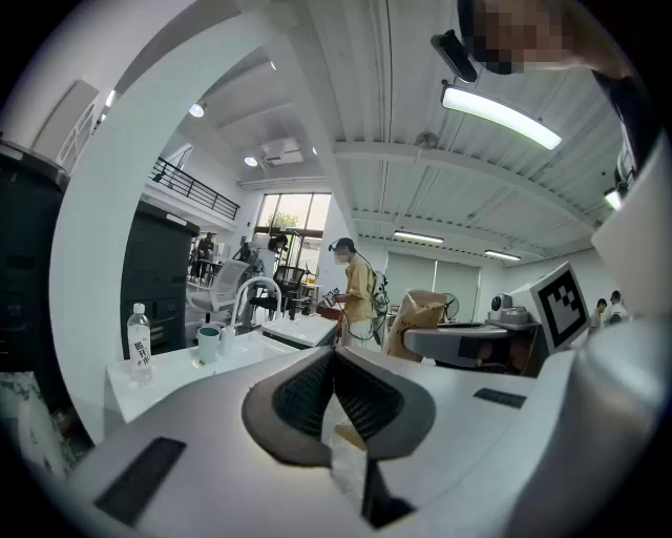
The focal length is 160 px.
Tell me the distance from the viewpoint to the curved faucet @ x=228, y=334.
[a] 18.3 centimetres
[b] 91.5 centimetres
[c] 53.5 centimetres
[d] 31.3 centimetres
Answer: c
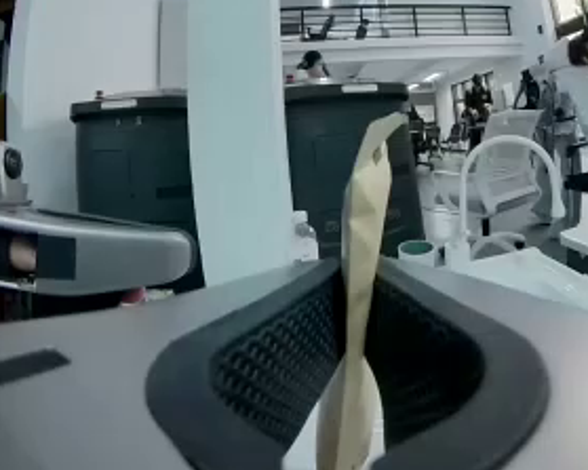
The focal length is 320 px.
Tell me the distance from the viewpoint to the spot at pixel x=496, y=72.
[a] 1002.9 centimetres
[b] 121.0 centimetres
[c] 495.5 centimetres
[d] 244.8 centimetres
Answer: c
